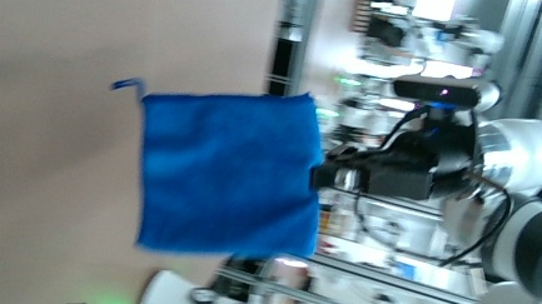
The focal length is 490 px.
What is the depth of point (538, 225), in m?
0.538
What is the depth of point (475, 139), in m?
0.490
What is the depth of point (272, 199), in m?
0.445
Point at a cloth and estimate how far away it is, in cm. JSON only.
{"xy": [229, 159], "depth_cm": 44.7}
